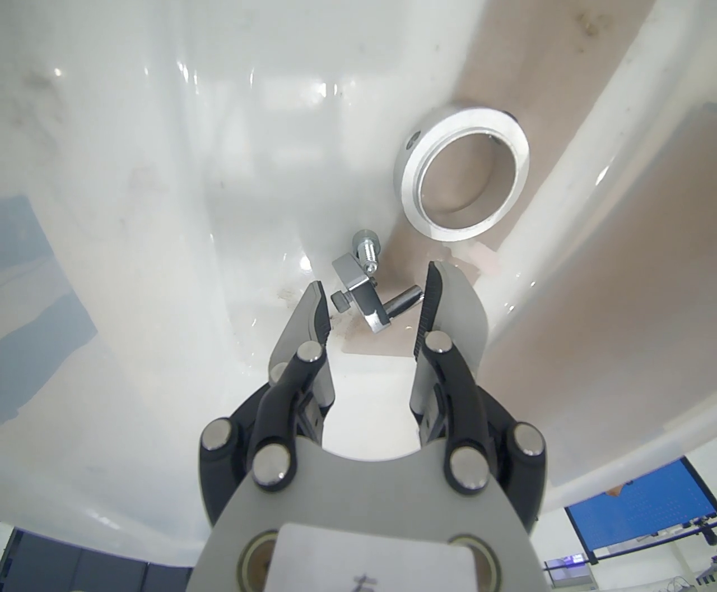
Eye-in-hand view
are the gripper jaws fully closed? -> No, they're open with a gap between them.
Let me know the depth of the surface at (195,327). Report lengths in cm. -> 14.7cm
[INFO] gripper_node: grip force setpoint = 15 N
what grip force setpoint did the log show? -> 15 N
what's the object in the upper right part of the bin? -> a silver metal ring
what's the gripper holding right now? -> nothing, jaws are open
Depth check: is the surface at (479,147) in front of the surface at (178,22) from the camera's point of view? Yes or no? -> no
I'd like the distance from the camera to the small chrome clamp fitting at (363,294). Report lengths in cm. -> 12.2cm
